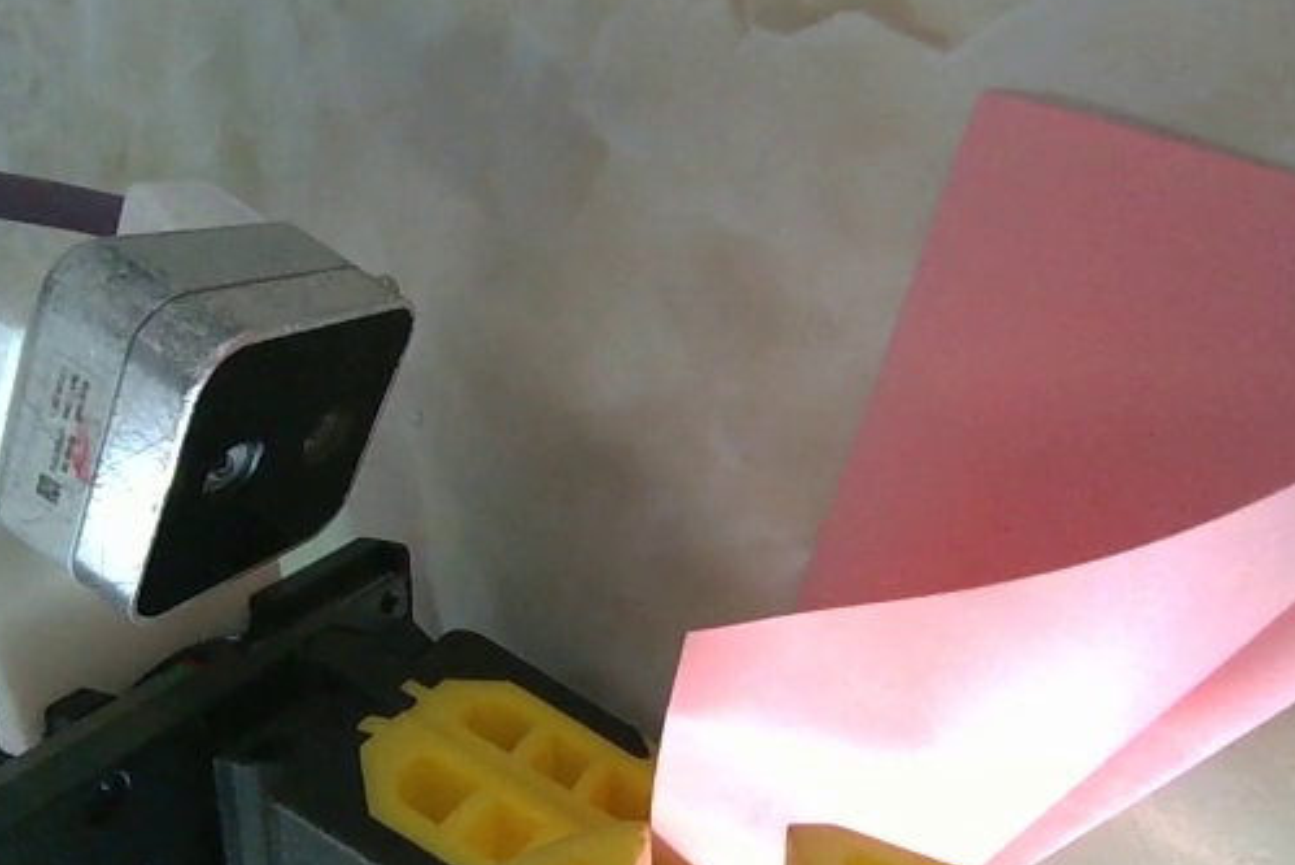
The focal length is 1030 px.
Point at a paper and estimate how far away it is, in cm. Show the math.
Location: (1200, 427)
Edge pixels: (925, 258), (1226, 741)
Size in the image = √((1226 - 925)² + (741 - 258)²) = 569 px
Actual size ≈ 7.1 cm
Depth = focal length · actual size / size in the image = 1030 · 7.1 / 569 = 12.9 cm
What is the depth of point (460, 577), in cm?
21.4
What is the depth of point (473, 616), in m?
0.213
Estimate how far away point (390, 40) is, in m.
0.211
